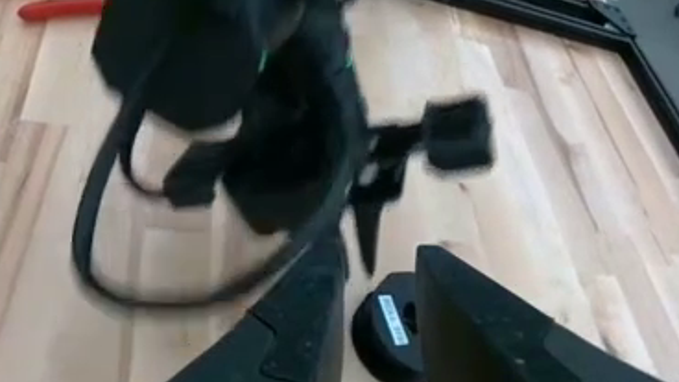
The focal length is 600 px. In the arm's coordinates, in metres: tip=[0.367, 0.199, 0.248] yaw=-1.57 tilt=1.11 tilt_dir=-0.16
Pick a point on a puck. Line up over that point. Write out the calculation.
Puck: pixel (390, 340)
Spot straight below the gripper: below the image
Offset right in the image: about 0.099 m
Offset up in the image: about 0.100 m
Image right, in the arm's axes = (cos(yaw), sin(yaw)) = (cos(-1.57), sin(-1.57)) = (0.001, -1.000)
Image up, in the arm's axes = (-sin(yaw), cos(yaw)) = (1.000, 0.001)
Move = offset right * image right + offset up * image up = 0.099 * (0.001, -1.000) + 0.100 * (1.000, 0.001) = (0.100, -0.099) m
New position = tip + move = (0.367, 0.199) + (0.100, -0.099) = (0.467, 0.100) m
Length of the move = sqrt(0.100^2 + (-0.099)^2) = 0.141 m
Lined up before the move (within 0.02 m)? 0.141 >= 0.02, so no
